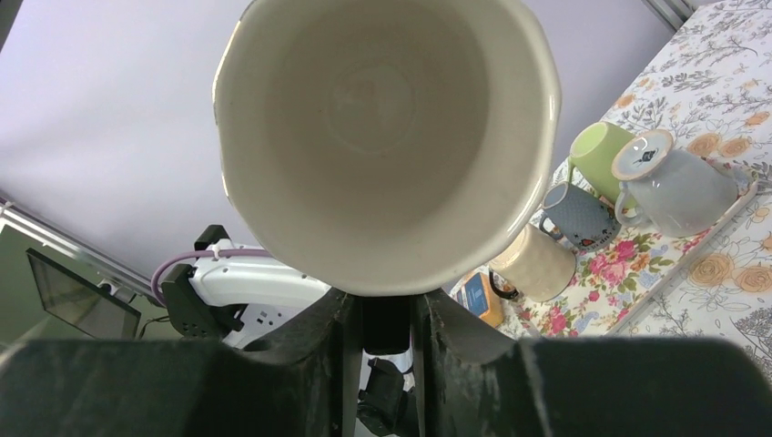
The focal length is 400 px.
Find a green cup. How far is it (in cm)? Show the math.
Pixel: (602, 140)
Edges: (591, 185), (607, 123)
Size in pixels = sqrt((607 - 591)^2 + (185 - 123)^2) = 64 px
Physical size ≈ 7.9 cm
Depth = focal length * physical size / size in pixels = 400 * 7.9 / 64 = 49.4 cm
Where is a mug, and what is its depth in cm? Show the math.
Pixel: (580, 214)
Edges: (569, 240), (591, 195)
Size in pixels = sqrt((591 - 569)^2 + (240 - 195)^2) = 50 px
Physical size ≈ 6.5 cm
Depth = focal length * physical size / size in pixels = 400 * 6.5 / 50 = 52.0 cm
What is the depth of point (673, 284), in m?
0.411
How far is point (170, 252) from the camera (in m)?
0.824
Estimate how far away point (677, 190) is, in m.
0.398
